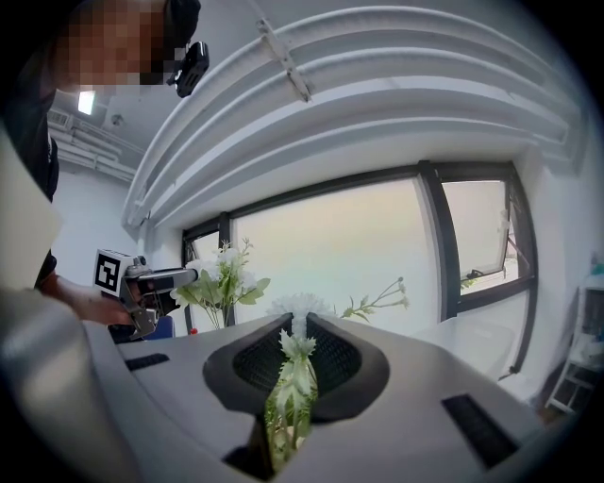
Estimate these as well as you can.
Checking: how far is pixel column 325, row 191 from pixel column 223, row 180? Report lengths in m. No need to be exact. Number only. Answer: 0.74
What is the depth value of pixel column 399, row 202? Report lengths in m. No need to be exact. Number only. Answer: 0.77
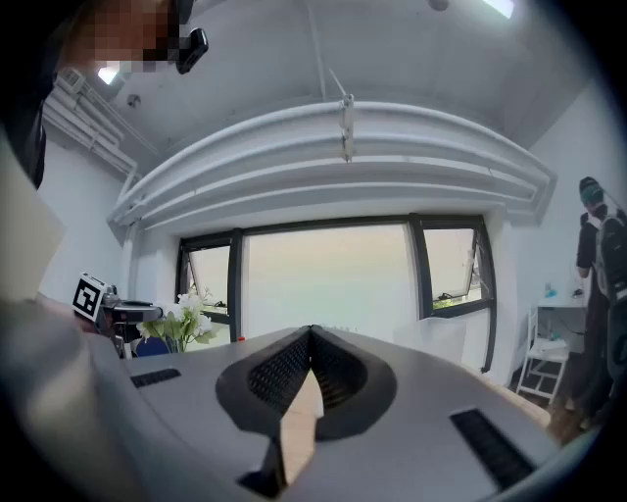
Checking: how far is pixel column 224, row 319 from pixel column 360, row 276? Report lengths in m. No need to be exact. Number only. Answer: 1.25
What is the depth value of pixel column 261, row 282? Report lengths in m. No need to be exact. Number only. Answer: 1.28
